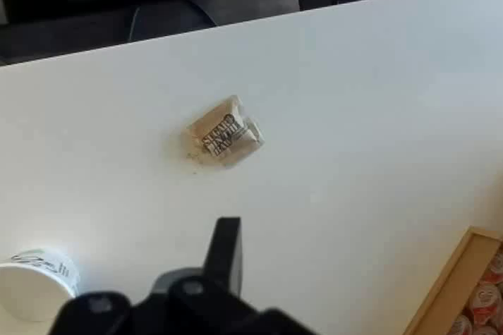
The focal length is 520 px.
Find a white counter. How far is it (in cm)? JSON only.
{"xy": [396, 91], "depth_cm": 49.4}
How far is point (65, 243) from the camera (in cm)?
42.9
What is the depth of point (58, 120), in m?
0.420
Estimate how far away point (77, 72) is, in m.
0.421
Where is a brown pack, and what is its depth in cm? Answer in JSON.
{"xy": [223, 135], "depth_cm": 44.7}
